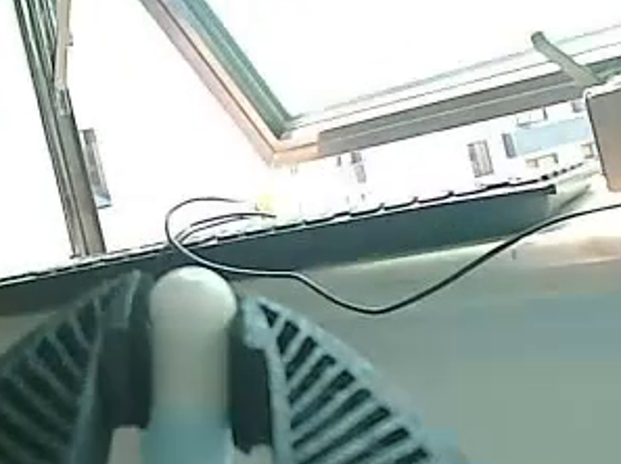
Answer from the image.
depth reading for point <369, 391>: 0.11 m.
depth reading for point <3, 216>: 0.87 m.
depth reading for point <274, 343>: 0.12 m.
